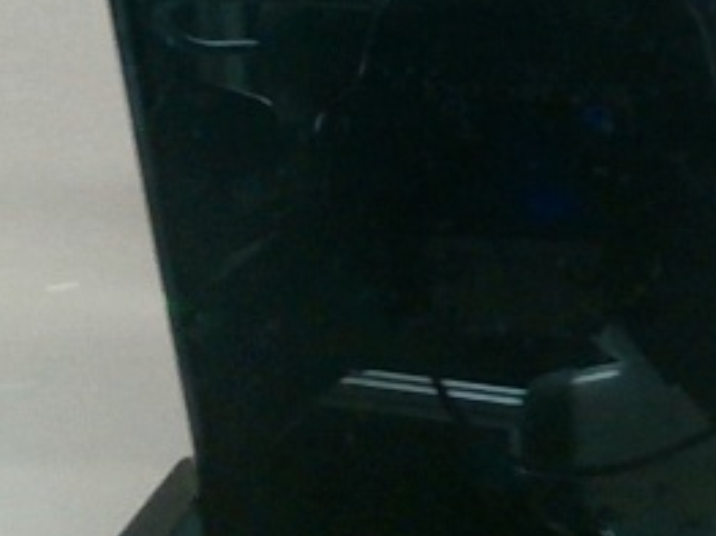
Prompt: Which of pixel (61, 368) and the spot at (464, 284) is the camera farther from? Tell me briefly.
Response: Looks like pixel (61, 368).

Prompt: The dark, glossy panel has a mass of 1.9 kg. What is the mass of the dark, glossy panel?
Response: The mass of the dark, glossy panel is 1.9 kg.

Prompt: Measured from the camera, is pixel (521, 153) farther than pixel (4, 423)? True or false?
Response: False.

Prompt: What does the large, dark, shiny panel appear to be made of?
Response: Glass or glossy plastic

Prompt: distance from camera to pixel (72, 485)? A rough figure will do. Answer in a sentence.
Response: The depth is 30 cm.

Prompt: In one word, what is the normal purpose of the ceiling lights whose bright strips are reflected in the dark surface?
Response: Illumination

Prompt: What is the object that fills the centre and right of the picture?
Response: It is a dark, glossy panel with a reflective surface.

